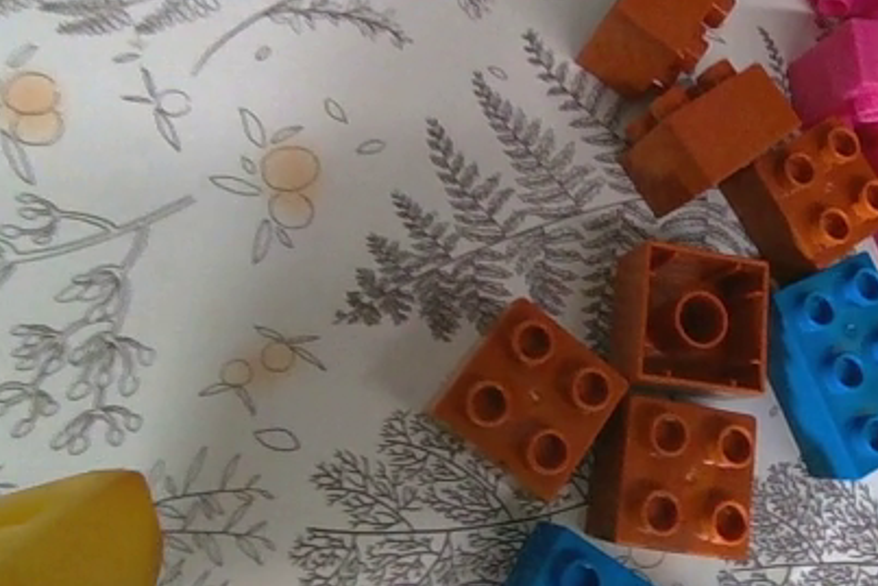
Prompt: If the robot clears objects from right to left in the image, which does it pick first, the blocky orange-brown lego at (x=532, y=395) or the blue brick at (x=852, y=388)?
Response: the blue brick

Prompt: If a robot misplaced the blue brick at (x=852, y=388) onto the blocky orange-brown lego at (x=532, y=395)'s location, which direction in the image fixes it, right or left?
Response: right

